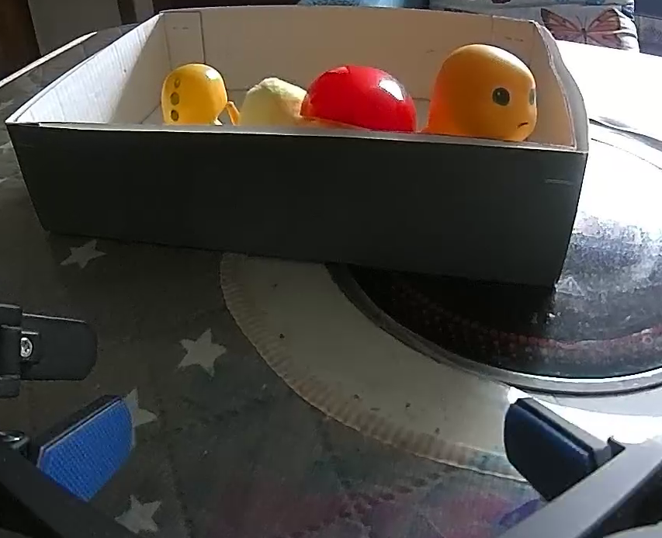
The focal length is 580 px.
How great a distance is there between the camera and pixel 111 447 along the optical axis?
110 millimetres

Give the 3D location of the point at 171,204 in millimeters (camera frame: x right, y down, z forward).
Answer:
(-75, -30, 265)

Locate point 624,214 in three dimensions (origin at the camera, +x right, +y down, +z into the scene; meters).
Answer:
(0.165, -0.030, 0.294)

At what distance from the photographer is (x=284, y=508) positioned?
17.4cm

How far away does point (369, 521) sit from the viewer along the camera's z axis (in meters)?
0.168

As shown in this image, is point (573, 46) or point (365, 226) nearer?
point (365, 226)

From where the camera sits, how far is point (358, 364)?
8.76 inches

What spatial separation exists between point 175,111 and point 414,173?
0.422ft

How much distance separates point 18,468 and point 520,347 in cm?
19.5

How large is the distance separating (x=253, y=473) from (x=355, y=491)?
3.5 centimetres

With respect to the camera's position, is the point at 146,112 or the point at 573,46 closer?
the point at 146,112

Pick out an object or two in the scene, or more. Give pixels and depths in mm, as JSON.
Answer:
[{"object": "red ball", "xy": [358, 98], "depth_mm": 239}, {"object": "dark grey cardboard box", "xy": [303, 199], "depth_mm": 247}, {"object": "round hotplate", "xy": [629, 300], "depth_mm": 242}, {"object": "pale yellow soft toy", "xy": [273, 102], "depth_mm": 264}]

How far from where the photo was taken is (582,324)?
0.762 ft

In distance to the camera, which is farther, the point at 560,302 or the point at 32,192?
the point at 32,192

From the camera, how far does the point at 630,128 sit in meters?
0.376

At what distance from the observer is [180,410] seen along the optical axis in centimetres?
20.6

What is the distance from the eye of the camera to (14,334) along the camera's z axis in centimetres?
10.2

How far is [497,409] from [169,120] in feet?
0.680
